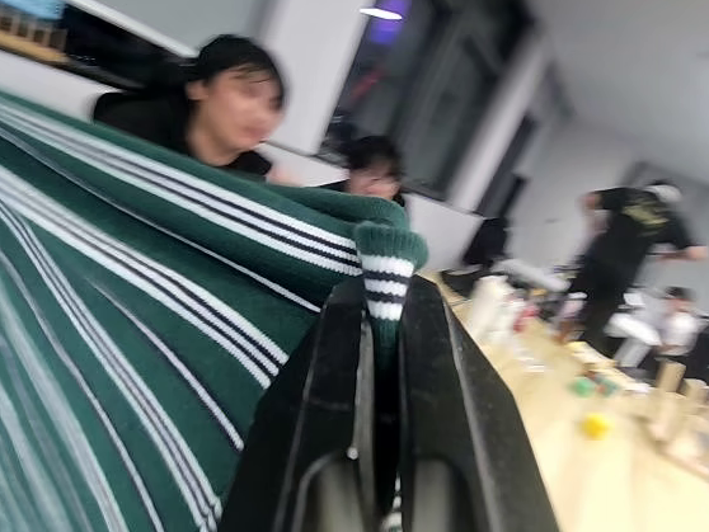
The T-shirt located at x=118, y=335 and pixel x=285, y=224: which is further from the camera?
the T-shirt located at x=118, y=335

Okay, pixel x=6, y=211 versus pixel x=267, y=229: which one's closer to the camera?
pixel x=267, y=229

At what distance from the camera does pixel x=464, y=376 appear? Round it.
6 cm

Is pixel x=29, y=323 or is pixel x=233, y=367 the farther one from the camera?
pixel x=29, y=323

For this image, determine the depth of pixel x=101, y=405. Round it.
17 cm

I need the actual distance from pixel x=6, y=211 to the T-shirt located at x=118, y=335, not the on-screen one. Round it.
11 cm

